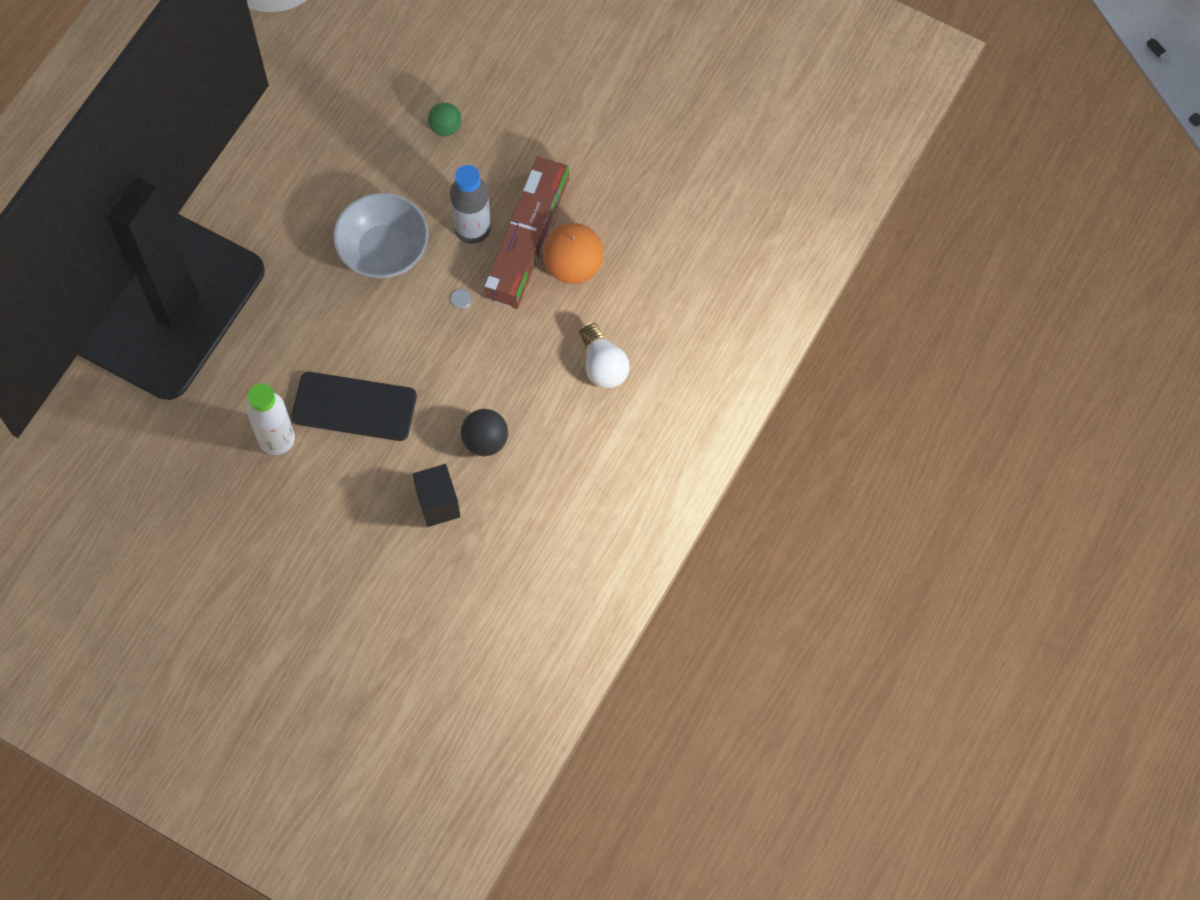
1. What's the 3D distance the ball @ x=444, y=119 to the phone @ x=354, y=406? Roughly is fine.
Looks like 0.4 meters.
2. How much distance separates the camera from the ball @ x=444, y=119? Roughly is fine.
Looks like 2.6 meters.
3. Tell me if the phone @ x=354, y=406 is nearer to the camera than 2 meters. Reply YES or NO.
NO
4. Tell me the distance between the camera and the surface at x=4, y=201. Roughly is fine.
Roughly 2.6 meters.
5. How far is the bowl @ x=381, y=235 located from the surface at x=985, y=685? Roughly is fine.
Somewhere around 1.1 meters.
